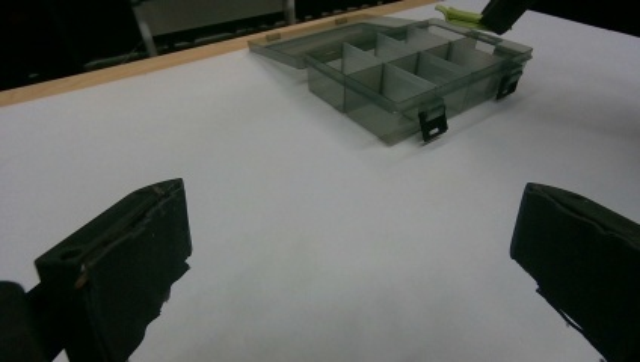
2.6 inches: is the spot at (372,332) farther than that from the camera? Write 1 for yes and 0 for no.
1
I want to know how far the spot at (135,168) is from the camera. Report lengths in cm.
The spot at (135,168) sits about 25.8 centimeters away.
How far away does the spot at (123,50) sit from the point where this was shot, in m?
1.499 meters.
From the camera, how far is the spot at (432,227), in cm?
Close to 21.5 centimeters.
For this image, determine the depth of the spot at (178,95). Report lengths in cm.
About 34.0 centimeters from the camera.
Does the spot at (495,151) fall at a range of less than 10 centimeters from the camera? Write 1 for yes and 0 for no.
0
